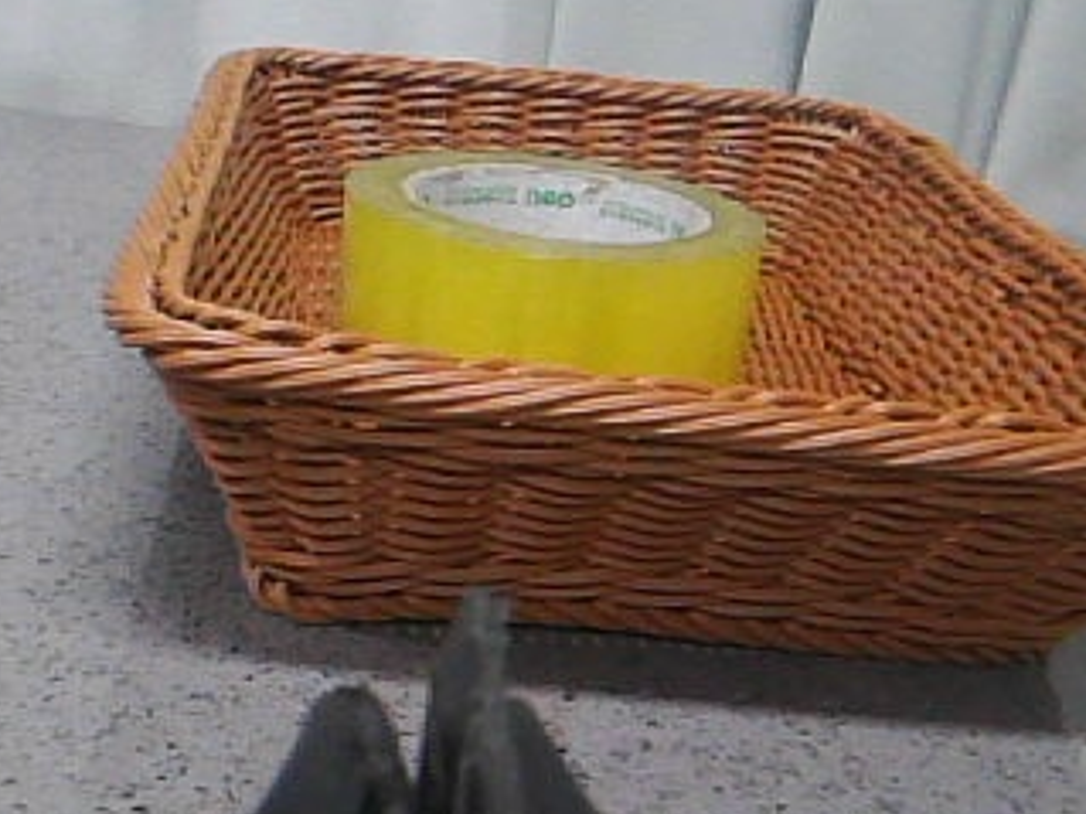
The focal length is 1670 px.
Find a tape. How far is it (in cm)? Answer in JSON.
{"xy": [529, 257], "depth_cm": 38.9}
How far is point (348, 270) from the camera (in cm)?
42.8
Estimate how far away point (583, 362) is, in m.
0.398
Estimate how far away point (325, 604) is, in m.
0.337
